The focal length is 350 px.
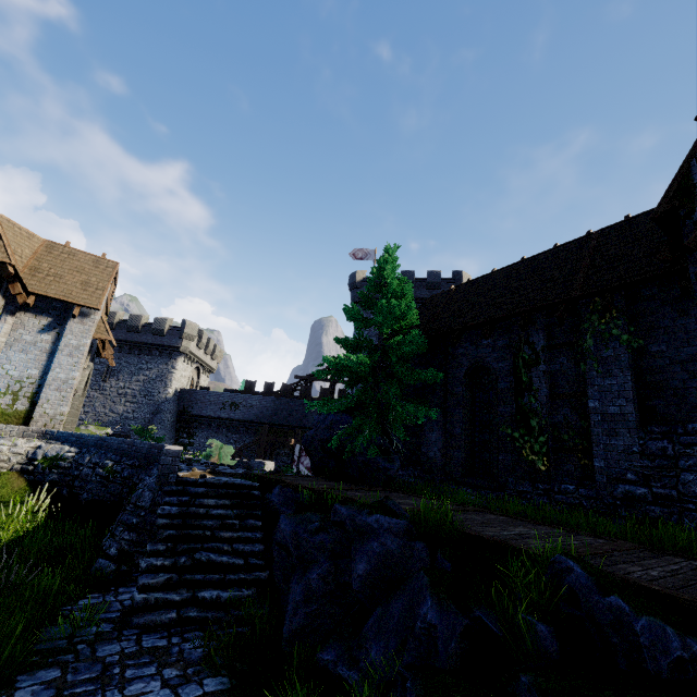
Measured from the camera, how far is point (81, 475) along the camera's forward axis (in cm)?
1139

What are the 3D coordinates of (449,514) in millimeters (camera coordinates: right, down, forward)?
(1494, 2463, 5168)

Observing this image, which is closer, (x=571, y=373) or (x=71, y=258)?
(x=571, y=373)

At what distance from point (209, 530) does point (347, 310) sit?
8.59m

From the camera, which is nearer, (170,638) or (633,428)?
(170,638)

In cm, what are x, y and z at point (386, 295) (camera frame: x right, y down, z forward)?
(138, -194, 1279)

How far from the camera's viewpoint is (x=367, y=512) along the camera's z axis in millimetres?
5172

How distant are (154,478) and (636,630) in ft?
32.2

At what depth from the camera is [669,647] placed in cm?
249

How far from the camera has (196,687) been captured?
4.36m

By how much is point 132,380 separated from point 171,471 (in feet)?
103

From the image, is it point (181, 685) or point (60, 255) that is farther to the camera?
point (60, 255)

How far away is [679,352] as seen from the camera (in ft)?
26.6

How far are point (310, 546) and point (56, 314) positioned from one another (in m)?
15.9

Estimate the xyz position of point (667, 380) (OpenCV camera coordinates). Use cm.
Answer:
(746, 75, 816)

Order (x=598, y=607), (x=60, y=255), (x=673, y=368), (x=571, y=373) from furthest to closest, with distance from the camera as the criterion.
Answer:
(x=60, y=255) → (x=571, y=373) → (x=673, y=368) → (x=598, y=607)

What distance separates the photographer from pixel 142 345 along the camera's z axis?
35.3m

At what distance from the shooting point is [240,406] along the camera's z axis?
115ft

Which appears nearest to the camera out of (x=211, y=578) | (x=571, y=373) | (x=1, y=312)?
(x=211, y=578)

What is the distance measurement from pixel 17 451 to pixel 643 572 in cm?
1682

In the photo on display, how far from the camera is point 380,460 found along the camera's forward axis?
36.5ft

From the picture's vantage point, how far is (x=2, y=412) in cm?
1366

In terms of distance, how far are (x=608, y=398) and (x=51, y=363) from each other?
65.8 feet
